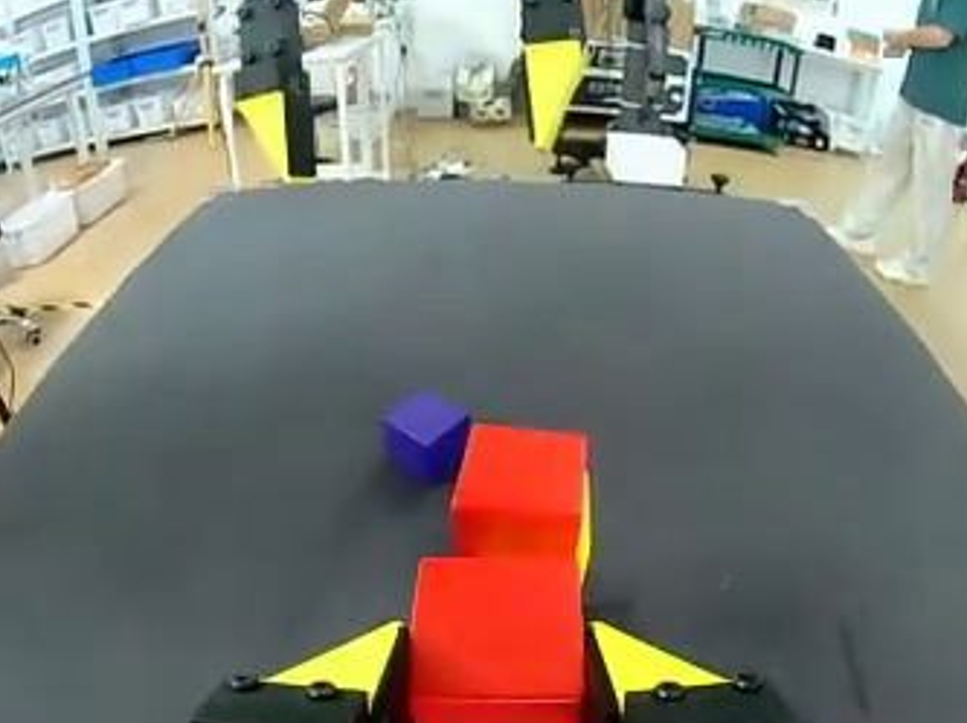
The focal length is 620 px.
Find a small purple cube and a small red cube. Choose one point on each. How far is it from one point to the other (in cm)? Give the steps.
Small purple cube: at (425, 431), depth ~ 28.9 cm
Small red cube: at (521, 474), depth ~ 14.9 cm
Offset across the image ~ 4.5 cm
Depth offset = 28.9 - 14.9 = 14.0 cm
Straight-line distance = sqrt(offset across the image**2 + depth offset**2) = sqrt(4.5**2 + 14.0**2) = 14.7 cm
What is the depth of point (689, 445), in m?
0.331
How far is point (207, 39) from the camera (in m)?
3.217
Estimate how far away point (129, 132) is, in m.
3.583
